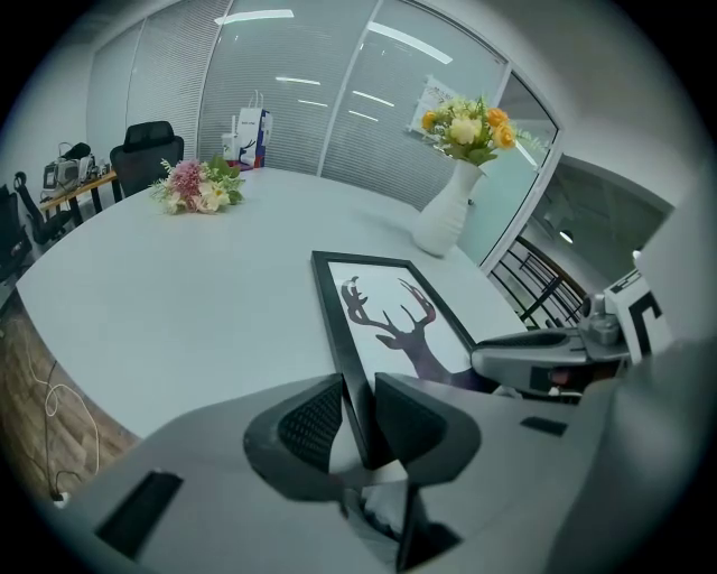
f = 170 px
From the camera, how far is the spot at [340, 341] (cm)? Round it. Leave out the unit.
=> 13
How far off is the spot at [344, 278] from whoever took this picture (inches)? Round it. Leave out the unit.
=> 7
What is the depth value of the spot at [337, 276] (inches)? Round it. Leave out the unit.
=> 7
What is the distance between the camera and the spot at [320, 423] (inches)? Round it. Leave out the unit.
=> 3
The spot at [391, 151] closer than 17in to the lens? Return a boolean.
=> False
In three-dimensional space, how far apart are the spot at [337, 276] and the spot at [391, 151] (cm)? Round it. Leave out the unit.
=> 134
